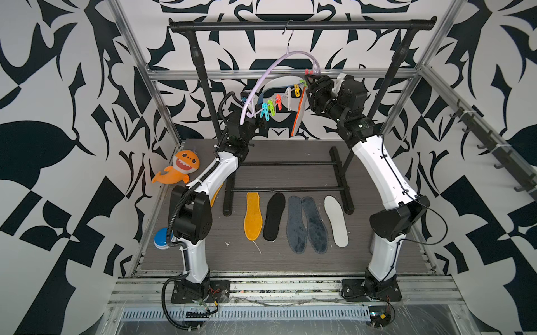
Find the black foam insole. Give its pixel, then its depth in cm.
(276, 205), 97.9 cm
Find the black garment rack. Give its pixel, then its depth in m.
(410, 24), 0.534 m
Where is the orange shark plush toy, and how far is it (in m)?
(185, 162), 1.024 m
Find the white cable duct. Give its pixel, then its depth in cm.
(334, 312), 71.9 cm
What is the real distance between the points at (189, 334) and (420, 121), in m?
1.224
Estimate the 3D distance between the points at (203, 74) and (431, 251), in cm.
111.8
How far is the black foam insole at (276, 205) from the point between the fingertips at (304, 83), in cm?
54.1
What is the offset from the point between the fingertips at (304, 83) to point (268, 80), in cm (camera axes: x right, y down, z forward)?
-12.0, -3.9, 7.7
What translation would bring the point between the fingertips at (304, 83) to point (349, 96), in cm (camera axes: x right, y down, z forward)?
8.4, 9.9, -17.2
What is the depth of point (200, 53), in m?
0.578
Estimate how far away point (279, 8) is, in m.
0.766
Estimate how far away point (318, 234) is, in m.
0.884
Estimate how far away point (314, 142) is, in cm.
127.8
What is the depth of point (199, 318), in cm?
72.8
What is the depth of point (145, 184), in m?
0.968
